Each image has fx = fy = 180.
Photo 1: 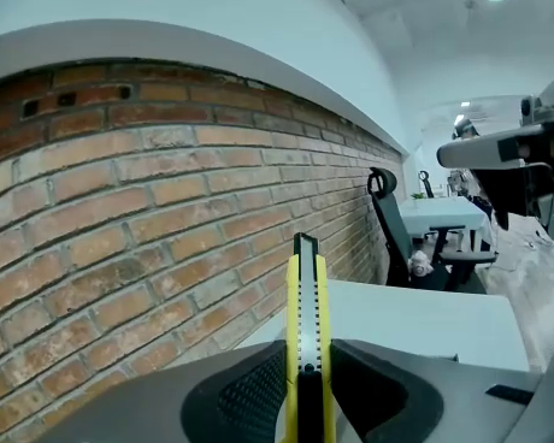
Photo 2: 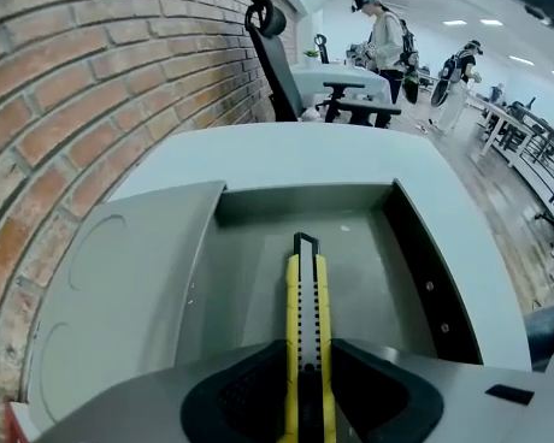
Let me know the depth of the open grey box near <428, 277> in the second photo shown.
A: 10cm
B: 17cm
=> A
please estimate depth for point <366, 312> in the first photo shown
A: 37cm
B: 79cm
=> A
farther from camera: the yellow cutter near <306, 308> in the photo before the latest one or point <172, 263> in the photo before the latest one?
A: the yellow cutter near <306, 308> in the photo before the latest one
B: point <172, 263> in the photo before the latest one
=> B
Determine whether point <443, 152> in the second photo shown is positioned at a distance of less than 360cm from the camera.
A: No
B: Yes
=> B
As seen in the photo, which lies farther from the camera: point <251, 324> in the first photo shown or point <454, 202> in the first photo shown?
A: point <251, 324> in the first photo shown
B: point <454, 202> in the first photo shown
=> B
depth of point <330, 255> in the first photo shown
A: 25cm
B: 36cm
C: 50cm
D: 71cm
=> D
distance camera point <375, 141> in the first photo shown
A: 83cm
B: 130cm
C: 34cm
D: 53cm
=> B
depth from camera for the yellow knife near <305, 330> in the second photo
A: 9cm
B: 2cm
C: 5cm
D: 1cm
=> A
